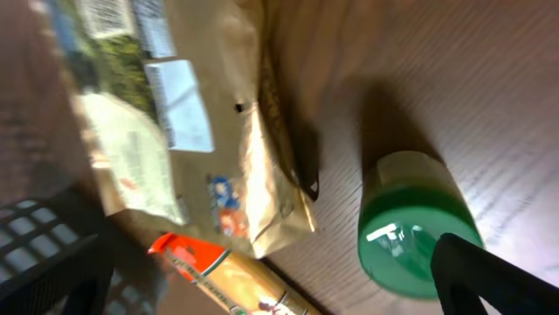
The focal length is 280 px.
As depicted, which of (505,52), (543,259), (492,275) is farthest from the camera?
(543,259)

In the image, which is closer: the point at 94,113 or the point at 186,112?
the point at 186,112

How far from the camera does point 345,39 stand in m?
0.20

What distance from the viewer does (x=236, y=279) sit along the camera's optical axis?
0.30m

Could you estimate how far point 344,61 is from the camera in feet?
0.69

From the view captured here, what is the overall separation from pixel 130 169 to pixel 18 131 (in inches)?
10.37

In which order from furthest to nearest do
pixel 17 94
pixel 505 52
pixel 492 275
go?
pixel 17 94 > pixel 505 52 > pixel 492 275

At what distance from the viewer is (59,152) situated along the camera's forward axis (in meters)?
0.36

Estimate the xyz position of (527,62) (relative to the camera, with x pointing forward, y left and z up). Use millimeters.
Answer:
(176, -156, 59)

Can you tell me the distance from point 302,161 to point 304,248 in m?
0.10

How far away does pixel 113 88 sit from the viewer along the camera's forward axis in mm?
207

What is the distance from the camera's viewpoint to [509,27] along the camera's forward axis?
0.565ft

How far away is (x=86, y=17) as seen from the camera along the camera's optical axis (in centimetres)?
18.5

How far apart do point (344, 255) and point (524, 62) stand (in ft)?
0.68

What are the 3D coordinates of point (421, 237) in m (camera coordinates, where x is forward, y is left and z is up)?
(0.152, -0.078, -0.044)

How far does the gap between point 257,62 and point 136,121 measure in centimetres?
11.1

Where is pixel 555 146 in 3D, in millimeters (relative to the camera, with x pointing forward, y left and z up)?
(188, -186, 6)

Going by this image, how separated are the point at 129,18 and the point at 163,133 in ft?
0.25

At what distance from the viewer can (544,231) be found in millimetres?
210

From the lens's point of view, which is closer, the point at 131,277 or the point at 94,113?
the point at 94,113

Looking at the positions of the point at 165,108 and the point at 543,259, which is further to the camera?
the point at 543,259

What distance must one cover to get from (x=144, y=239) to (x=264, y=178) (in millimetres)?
270

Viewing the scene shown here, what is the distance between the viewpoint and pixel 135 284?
0.34 meters
